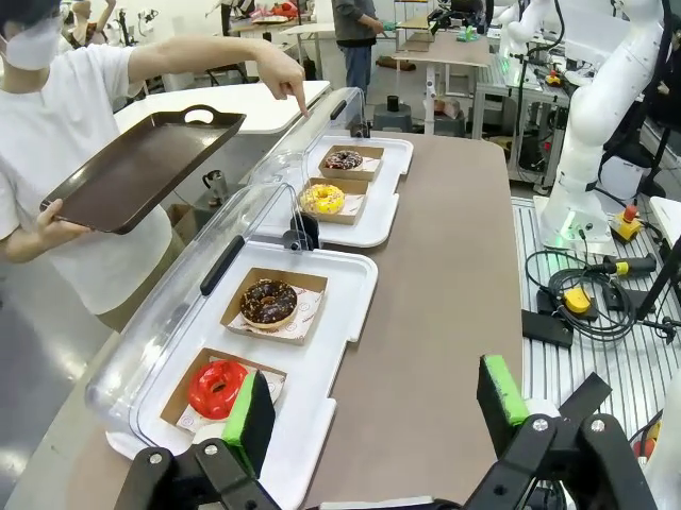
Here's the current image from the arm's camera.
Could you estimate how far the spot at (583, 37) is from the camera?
162.8 centimetres

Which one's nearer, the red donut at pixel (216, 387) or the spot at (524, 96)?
the red donut at pixel (216, 387)

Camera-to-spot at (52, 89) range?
46.8 centimetres

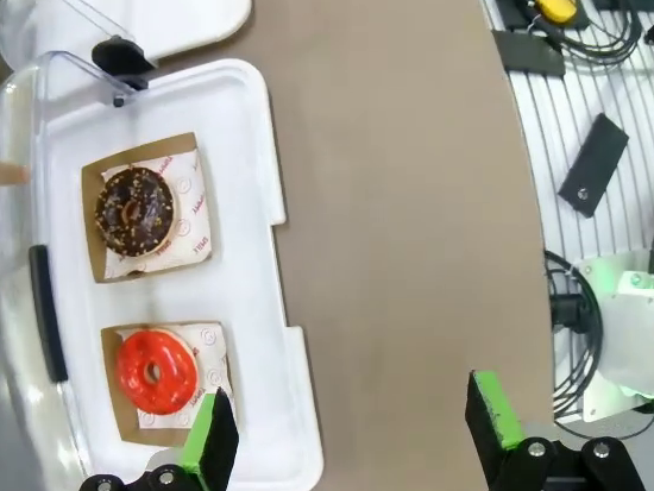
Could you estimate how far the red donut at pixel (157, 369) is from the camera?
37.9 centimetres

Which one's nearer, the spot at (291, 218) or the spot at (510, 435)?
the spot at (510, 435)

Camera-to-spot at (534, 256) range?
42.0 centimetres

